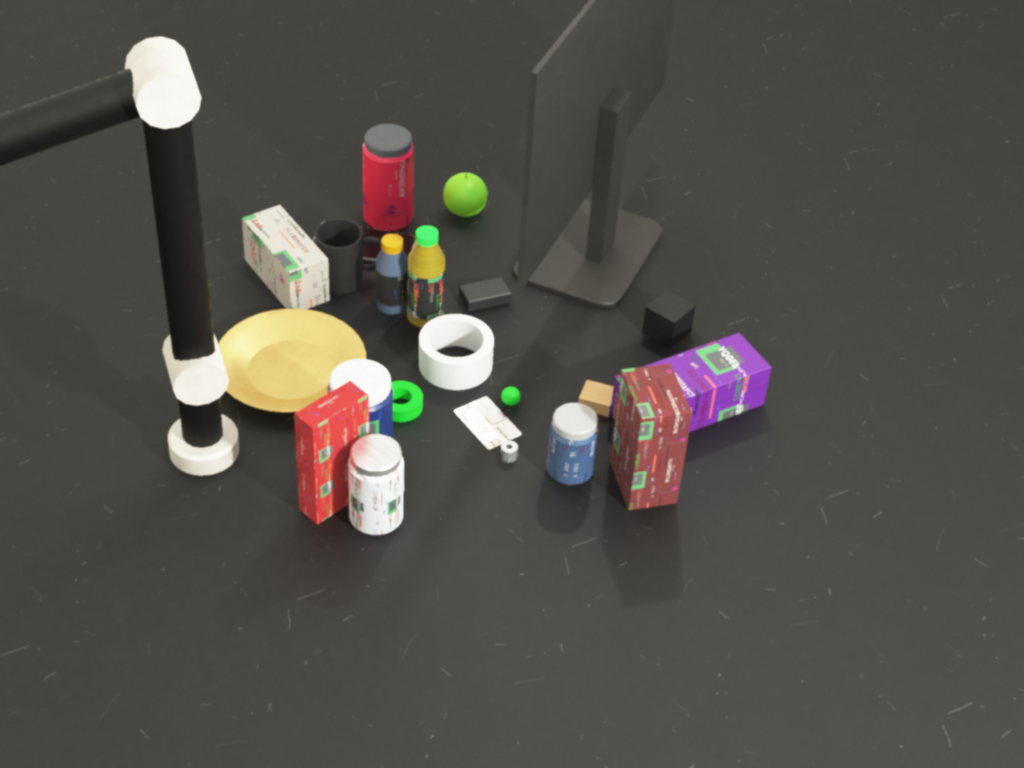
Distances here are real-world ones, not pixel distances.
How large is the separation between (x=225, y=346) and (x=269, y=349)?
0.204 feet

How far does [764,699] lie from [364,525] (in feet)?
1.748

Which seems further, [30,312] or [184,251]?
[30,312]

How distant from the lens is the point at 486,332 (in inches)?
93.12

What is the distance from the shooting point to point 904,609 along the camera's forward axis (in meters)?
2.107

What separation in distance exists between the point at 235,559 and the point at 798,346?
2.837 ft

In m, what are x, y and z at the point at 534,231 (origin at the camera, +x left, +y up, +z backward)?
(-0.030, 0.201, -2.262)

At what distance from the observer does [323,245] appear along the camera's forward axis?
242.8cm

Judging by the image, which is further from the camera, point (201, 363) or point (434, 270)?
point (434, 270)

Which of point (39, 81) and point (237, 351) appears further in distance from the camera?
point (39, 81)

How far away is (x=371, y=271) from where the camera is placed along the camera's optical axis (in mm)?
2522

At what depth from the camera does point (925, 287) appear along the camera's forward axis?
2.558 m

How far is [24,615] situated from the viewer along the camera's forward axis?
2034mm

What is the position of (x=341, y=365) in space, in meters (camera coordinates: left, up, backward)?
(0.217, 0.024, -2.185)

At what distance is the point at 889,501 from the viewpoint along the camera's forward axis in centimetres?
223.8

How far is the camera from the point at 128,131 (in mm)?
2742

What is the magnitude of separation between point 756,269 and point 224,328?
0.792 meters
